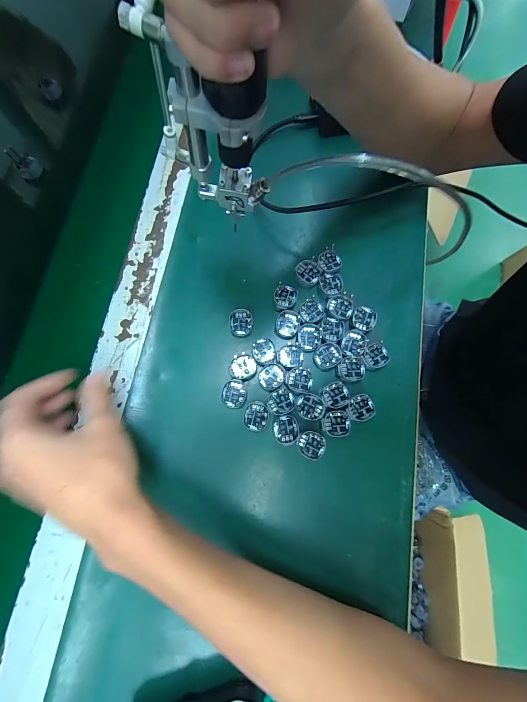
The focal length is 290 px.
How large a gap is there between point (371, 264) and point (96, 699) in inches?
18.90

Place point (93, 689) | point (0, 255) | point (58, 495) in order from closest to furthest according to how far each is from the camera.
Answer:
point (58, 495) → point (93, 689) → point (0, 255)

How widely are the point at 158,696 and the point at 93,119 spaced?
4.431 ft

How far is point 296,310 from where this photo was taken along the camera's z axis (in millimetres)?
309

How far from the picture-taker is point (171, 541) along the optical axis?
18.7 cm

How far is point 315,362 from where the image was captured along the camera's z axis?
29.7 cm

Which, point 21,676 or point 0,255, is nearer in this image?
point 21,676

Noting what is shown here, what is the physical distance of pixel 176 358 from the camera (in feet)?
1.014

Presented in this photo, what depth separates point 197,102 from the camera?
0.156 metres

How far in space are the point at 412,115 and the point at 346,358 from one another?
212 millimetres

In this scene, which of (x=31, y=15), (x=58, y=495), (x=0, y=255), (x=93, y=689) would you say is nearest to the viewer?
(x=58, y=495)

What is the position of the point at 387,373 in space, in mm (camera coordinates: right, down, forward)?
(131, 24, 302)

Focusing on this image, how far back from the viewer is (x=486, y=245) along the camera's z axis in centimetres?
113.1

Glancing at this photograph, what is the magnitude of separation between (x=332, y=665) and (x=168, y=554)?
0.395ft

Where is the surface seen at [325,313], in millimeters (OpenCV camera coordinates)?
(67, -40, 308)

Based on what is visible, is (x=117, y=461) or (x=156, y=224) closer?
(x=117, y=461)

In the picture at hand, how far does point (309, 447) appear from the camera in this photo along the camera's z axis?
0.908 ft

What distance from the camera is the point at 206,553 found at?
195 mm

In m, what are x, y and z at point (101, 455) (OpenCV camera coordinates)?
(-0.112, 0.073, 0.198)

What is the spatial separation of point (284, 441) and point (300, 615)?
0.124 m

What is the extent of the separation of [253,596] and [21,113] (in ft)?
3.086

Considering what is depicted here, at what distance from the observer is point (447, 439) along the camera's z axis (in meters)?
0.390

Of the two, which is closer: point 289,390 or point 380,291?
point 289,390
